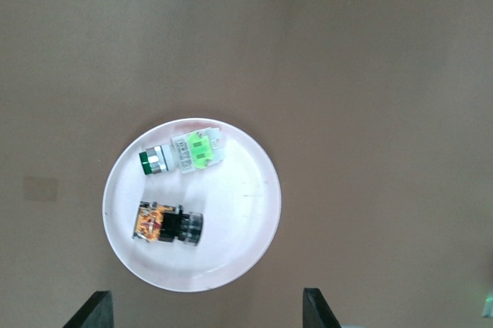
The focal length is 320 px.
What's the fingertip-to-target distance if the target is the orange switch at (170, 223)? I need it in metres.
0.160 metres
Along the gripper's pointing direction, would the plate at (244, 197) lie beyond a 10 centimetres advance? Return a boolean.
true
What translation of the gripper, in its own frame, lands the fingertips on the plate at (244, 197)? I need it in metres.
0.026 metres to the right, then 0.021 metres up, then 0.199 metres forward
